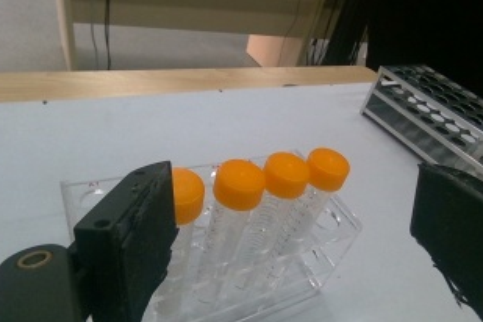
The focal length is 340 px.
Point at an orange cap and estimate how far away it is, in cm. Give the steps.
Pixel: (239, 175)
Endpoints: (232, 209), (245, 161)
Size in the image = √((245 - 232)² + (209 - 161)²) = 50 px
True size ≈ 2.1 cm
Depth = focal length × true size / size in the image = 340 × 2.1 / 50 = 14.3 cm
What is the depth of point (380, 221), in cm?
32.8
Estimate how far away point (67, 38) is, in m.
1.379
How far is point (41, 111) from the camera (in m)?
0.327
